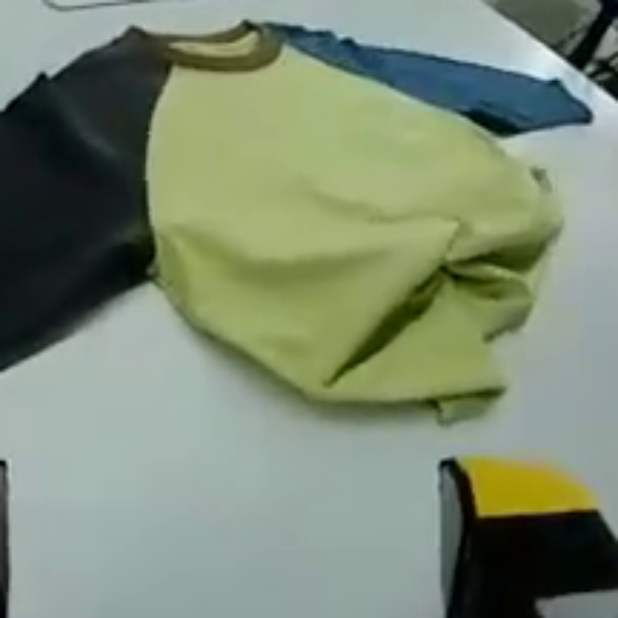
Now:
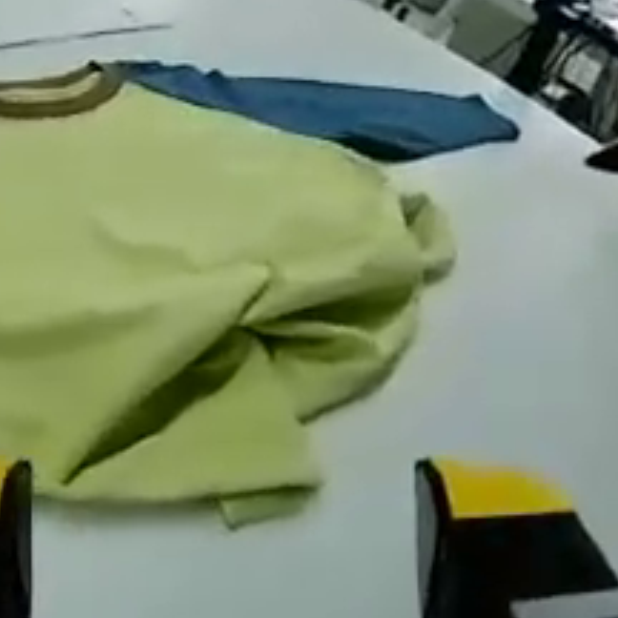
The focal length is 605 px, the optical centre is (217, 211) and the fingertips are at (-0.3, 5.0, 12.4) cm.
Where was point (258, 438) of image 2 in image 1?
[460, 352]
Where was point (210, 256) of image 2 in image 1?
[395, 208]
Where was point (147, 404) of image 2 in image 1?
[383, 325]
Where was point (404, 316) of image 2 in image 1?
[538, 266]
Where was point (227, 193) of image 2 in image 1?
[397, 154]
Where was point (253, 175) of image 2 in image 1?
[413, 140]
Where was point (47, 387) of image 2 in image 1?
[304, 311]
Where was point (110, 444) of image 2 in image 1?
[356, 357]
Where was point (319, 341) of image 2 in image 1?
[488, 281]
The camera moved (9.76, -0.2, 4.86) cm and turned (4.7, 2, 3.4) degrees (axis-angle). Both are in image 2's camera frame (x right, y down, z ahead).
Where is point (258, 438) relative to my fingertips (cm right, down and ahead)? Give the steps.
In image 1: (460, 352)
Lens distortion: too large to triangulate
Depth by eye ≈ 21.9 cm
Right of the camera ≈ 1.6 cm
Down from the camera ≈ 8.7 cm
Offset = (right, down, depth) - fingertips = (1.6, 8.7, 21.9) - (-0.3, 5.0, 12.4) = (1.9, 3.7, 9.5) cm
Between the fingers? no
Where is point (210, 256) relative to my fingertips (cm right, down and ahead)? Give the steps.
In image 1: (395, 208)
Lens distortion: small
With the camera's turn undone = (395, 208) rotated by (-4.7, -2, -3.4) degrees = (374, 248)
Shift in x = 374 - 210 = 164 px
Pixels from centre = 374 - 217 = 157 px
Depth = (focal length × move right - pixels from centre × move ahead) / shift = (605 × 9.76 - 157 × 4.86) / 164 = (5904.8 - 763.02) / 164 = 5141.78 / 164 = 31.4 cm
Right of the camera = (x - centre x) × depth / focal length = (210 - 217) × 31.4 / 605 = -0.4 cm
Down from the camera = (y - centre y) × depth / focal length = (256 - 211) × 31.4 / 605 = 2.3 cm
Offset = (right, down, depth) - fingertips = (-0.4, 2.3, 31.4) - (-0.3, 5.0, 12.4) = (-0.1, -2.7, 19.0) cm
Between the fingers? no
